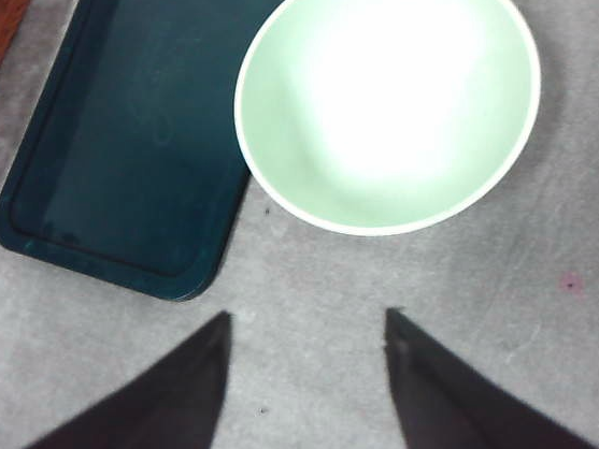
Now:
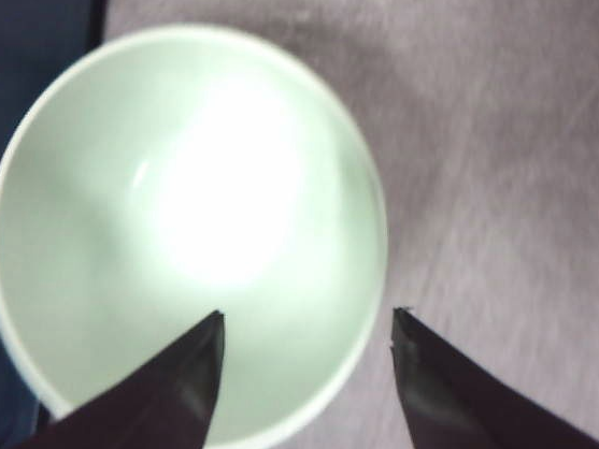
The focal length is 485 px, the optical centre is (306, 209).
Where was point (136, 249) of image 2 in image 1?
[309, 141]
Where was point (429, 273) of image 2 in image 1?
[551, 169]
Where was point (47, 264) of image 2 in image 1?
[263, 119]
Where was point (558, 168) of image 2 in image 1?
out of view
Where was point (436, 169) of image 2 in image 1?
[561, 92]
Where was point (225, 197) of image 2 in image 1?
[386, 106]
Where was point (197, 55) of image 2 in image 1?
out of view
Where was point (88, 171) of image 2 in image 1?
[296, 67]
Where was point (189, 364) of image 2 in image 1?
on the gripper
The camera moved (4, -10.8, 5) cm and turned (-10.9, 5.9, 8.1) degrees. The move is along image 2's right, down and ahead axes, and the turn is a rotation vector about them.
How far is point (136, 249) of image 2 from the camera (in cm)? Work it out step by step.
In image 1: (309, 141)
Lens distortion: small
Without the rotation = (309, 141) rotated by (10.9, -5.9, -8.1) degrees = (241, 47)
Disparity in y = 47 - 249 = -202 px
Pixels from centre = 47 - 209 = -162 px
Depth = (focal length * move down - pixels from centre * move ahead) / disparity = (485 * (-10.8) - (-162) * 5) / (-202) = (-5238 - (-810)) / (-202) = -4428 / (-202) = 21.9 cm
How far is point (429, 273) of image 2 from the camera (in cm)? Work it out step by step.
In image 1: (551, 169)
Lens distortion: small
Without the rotation = (551, 169) rotated by (10.9, -5.9, -8.1) degrees = (485, 47)
Disparity in y = 47 - 273 = -226 px
Pixels from centre = 47 - 209 = -162 px
Depth = (focal length * move down - pixels from centre * move ahead) / disparity = (485 * (-10.8) - (-162) * 5) / (-226) = (-5238 - (-810)) / (-226) = -4428 / (-226) = 19.6 cm
